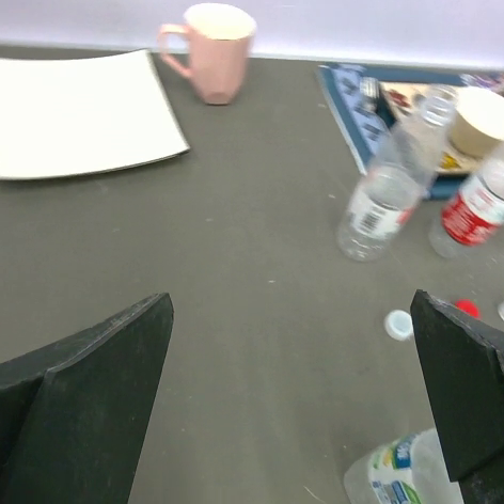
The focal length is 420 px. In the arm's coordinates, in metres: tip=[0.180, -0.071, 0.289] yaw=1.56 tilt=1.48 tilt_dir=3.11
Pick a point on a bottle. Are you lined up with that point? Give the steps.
Bottle: at (404, 164)
Where the gripper would land if lowered straight down: (223, 442)
Error right in the image ≈ 0.135 m
Error up in the image ≈ 0.217 m
Image right, in the arm's axes = (cos(yaw), sin(yaw)) = (cos(1.56), sin(1.56)) = (0.011, 1.000)
Image up, in the arm's axes = (-sin(yaw), cos(yaw)) = (-1.000, 0.011)
Move = error right · image right + error up · image up = 0.135 · (0.011, 1.000) + 0.217 · (-1.000, 0.011) = (-0.216, 0.137) m
Target = tip + move = (0.180, -0.071) + (-0.216, 0.137) = (-0.036, 0.066) m
Distance to move = √((-0.216)² + 0.137²) = 0.256 m
Lined up (within 0.02 m)? 0.256 ≥ 0.02, so no
